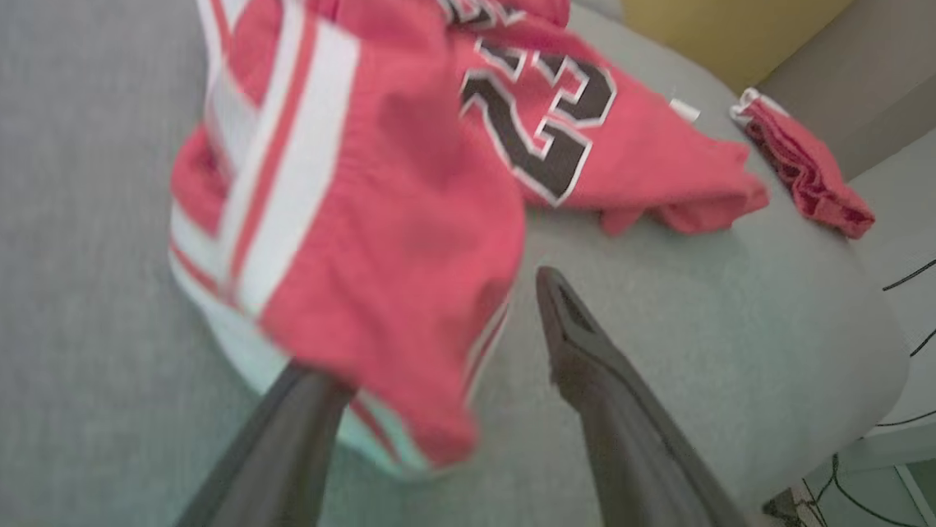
The estimate for the length of the garment seen at (828, 201) is 0.194 metres.
Relative to the camera, the garment seen at (828, 201) sits at a depth of 0.374 metres.
